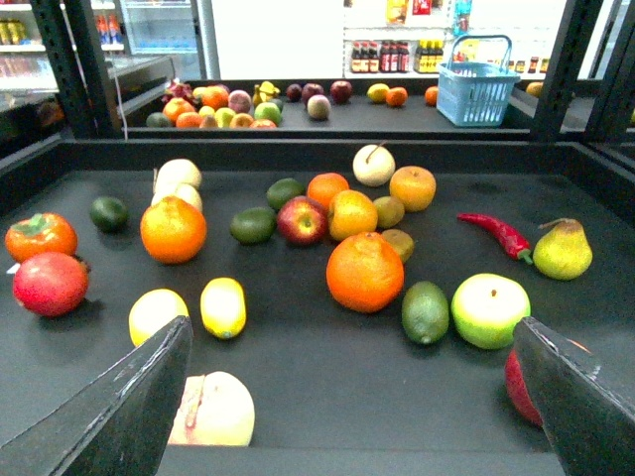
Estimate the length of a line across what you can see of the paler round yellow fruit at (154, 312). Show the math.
Real size ≈ 6.6 cm
Edges: (129, 327), (180, 297)
Apparent size = √((180 − 129)² + (327 − 297)²) = 59 px
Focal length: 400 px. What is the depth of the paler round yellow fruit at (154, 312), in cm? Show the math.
Depth = focal length × real size ÷ apparent size = 400 × 6.6 ÷ 59 = 44.7 cm
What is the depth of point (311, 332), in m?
0.51
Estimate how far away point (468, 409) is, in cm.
41.0
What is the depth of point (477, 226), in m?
0.74
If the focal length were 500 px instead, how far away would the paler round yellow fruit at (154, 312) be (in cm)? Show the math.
Depth = focal length × real size ÷ apparent size = 500 × 6.6 ÷ 59 = 55.9 cm
